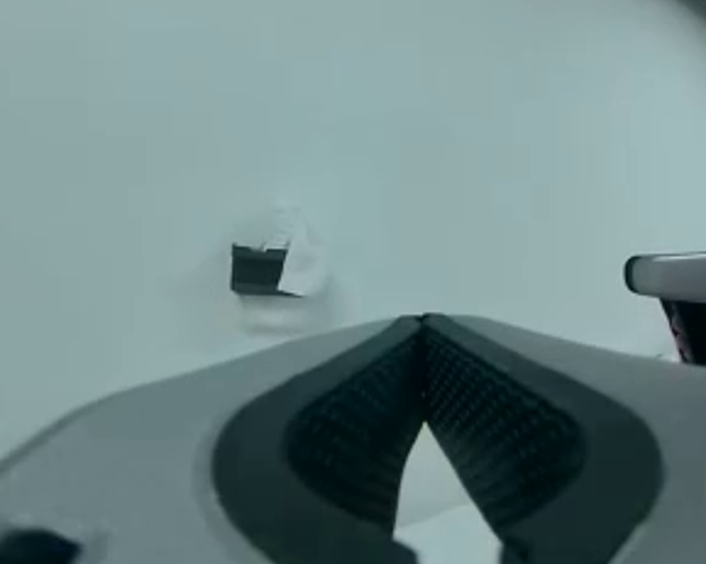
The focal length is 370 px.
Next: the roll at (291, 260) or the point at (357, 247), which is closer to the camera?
Looks like the roll at (291, 260).
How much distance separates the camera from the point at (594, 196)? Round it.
About 105 centimeters from the camera.
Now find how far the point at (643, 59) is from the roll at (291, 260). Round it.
Approximately 169 centimeters.
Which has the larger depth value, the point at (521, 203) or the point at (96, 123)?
The point at (521, 203) is further.
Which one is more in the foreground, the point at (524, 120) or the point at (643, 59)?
The point at (524, 120) is closer to the camera.
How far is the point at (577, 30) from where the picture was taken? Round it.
Depth: 97 centimeters.
